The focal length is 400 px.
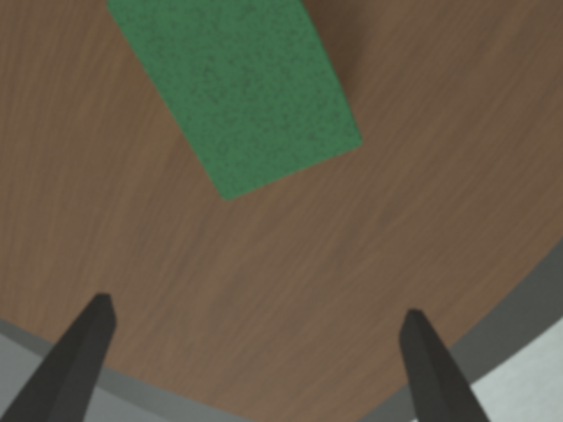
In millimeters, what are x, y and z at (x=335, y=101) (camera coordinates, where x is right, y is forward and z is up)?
(22, 160, 46)

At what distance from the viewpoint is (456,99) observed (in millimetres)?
196

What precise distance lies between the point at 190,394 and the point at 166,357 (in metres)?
0.05

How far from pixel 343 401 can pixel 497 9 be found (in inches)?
12.21

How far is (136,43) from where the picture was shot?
0.14m

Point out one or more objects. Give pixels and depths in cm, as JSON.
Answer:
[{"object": "sponge", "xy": [238, 60], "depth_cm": 15.1}]

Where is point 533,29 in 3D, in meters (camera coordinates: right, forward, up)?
(0.136, 0.175, 0.105)

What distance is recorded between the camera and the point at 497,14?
0.17 metres

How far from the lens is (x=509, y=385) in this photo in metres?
1.44

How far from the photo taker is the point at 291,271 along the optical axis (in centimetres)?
24.6

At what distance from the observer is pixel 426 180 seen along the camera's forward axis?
218 millimetres

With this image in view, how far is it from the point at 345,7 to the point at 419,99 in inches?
2.35

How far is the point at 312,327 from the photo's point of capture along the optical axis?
269 millimetres

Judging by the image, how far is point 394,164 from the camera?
21.4 cm
